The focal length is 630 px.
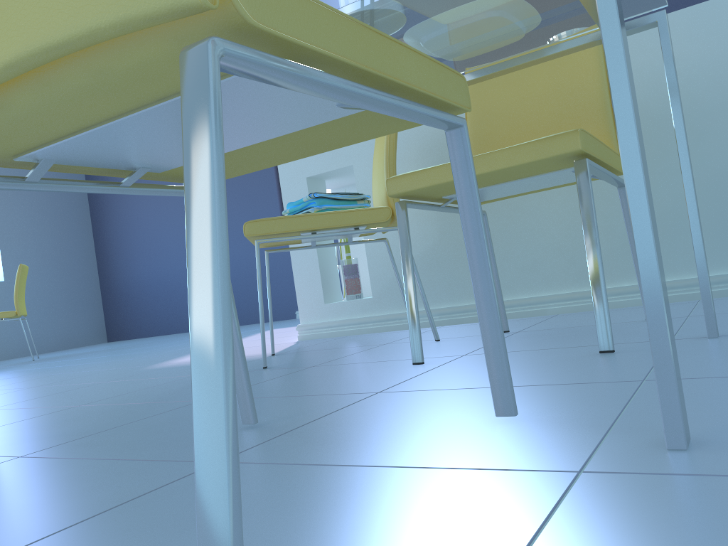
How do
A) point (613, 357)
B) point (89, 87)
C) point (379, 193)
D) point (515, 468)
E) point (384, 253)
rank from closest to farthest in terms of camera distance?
point (89, 87) → point (515, 468) → point (613, 357) → point (379, 193) → point (384, 253)

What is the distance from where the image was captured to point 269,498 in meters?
0.54

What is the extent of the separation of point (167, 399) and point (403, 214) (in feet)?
2.00

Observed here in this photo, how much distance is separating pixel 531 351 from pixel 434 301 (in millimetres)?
975

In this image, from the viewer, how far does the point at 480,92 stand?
1574 mm

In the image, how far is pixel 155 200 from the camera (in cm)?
606

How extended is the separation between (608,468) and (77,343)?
6.55 meters

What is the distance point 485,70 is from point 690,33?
0.88m

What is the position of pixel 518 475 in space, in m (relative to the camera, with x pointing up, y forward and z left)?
(-0.16, 0.50, -0.12)

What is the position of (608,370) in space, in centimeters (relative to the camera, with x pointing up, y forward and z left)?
(-14, 90, -35)

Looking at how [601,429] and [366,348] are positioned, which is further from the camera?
[366,348]

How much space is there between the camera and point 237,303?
5.59 metres

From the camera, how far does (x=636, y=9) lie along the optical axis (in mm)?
1101

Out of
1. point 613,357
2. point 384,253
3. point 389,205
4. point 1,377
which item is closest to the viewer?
point 613,357

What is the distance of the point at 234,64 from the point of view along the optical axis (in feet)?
1.21

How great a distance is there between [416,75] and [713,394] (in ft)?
1.50

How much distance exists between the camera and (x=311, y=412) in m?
0.90

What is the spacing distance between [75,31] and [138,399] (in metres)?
1.12

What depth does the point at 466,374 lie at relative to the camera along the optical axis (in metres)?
1.05

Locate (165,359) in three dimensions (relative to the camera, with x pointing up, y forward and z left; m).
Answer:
(-0.35, 2.54, 0.80)

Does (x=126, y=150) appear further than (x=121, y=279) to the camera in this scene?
No

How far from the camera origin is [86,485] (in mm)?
672
